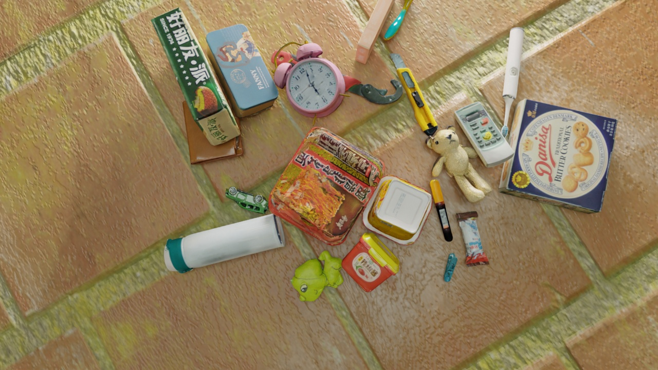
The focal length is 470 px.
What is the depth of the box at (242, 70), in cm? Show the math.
Edges: (222, 28), (261, 111)
Real size ≈ 17.9 cm
Size in pixels = sqrt((261 - 222)^2 + (111 - 28)^2) = 92 px
Distance from the camera = focal length * real size / size in pixels = 470 * 17.9 / 92 = 91.4 cm
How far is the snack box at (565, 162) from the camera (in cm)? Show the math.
Edges: (509, 141), (609, 163)
Real size ≈ 19.6 cm
Size in pixels = sqrt((609 - 509)^2 + (163 - 141)^2) = 102 px
Distance from the camera = focal length * real size / size in pixels = 470 * 19.6 / 102 = 90.3 cm
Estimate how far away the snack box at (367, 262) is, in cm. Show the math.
Edges: (360, 237), (396, 273)
Real size ≈ 9.5 cm
Size in pixels = sqrt((396 - 360)^2 + (273 - 237)^2) = 51 px
Distance from the camera = focal length * real size / size in pixels = 470 * 9.5 / 51 = 87.5 cm
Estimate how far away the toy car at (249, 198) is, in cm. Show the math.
Edges: (225, 193), (268, 207)
Real size ≈ 8.6 cm
Size in pixels = sqrt((268 - 225)^2 + (207 - 193)^2) = 45 px
Distance from the camera = focal length * real size / size in pixels = 470 * 8.6 / 45 = 89.8 cm
